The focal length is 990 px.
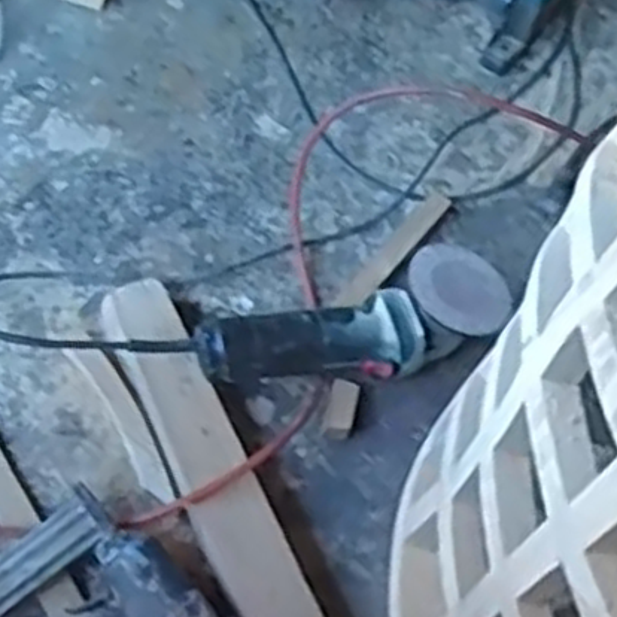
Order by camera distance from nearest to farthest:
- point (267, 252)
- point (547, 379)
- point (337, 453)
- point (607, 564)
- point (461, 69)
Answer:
point (607, 564) → point (547, 379) → point (337, 453) → point (267, 252) → point (461, 69)

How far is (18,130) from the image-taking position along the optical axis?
1018mm

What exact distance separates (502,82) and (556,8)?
162 millimetres

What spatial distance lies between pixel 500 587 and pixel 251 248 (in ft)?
1.624

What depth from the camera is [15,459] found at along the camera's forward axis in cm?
84.5

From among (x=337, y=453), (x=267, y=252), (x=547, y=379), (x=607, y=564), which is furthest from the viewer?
(x=267, y=252)

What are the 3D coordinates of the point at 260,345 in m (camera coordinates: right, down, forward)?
(-0.042, 0.030, 0.853)

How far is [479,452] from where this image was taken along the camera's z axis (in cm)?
64.4

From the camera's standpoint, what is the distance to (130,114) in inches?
41.85

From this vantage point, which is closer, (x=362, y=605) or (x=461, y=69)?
(x=362, y=605)

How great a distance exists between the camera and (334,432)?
91.3cm

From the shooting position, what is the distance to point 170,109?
1.078 meters

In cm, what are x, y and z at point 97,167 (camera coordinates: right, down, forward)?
(-22.1, -14.7, 101.6)

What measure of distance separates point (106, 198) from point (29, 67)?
201mm

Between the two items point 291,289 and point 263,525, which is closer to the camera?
point 263,525

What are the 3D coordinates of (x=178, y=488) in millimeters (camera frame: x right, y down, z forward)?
(-107, 144, 819)

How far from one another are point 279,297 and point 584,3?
61.8cm

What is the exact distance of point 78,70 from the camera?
1075mm

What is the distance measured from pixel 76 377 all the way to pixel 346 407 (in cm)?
24.7

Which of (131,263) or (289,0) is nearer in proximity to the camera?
(131,263)

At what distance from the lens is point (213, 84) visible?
1106 mm

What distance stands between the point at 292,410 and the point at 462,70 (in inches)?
19.45

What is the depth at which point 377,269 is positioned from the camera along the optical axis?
100.8 cm
